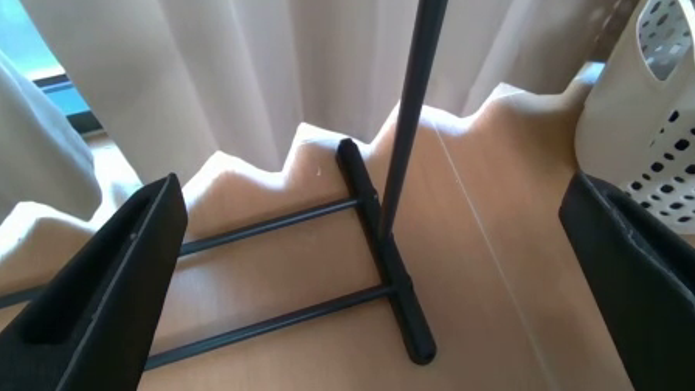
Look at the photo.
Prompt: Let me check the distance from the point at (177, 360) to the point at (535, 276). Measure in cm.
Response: 57.8

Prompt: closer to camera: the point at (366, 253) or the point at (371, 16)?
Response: point at (371, 16)

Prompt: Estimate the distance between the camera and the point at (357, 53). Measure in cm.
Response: 72.7

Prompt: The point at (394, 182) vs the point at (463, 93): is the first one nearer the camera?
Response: yes

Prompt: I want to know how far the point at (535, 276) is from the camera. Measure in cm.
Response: 83.2

